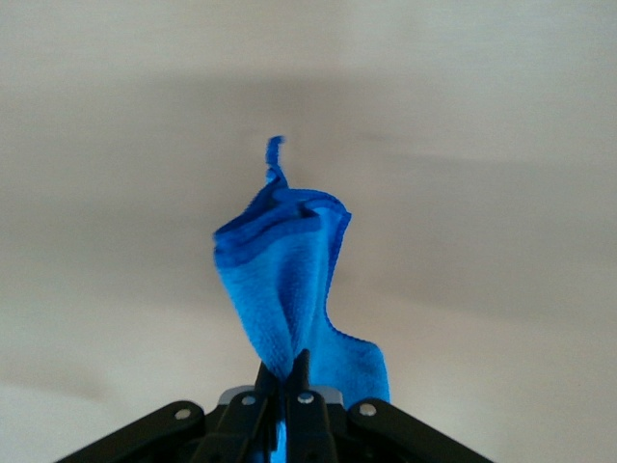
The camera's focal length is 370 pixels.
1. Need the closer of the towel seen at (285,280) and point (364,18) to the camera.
towel seen at (285,280)
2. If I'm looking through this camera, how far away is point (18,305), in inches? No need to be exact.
19
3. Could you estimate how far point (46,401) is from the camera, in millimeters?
562
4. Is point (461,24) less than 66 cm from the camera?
yes
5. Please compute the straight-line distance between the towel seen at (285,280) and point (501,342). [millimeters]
282
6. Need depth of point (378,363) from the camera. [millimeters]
247
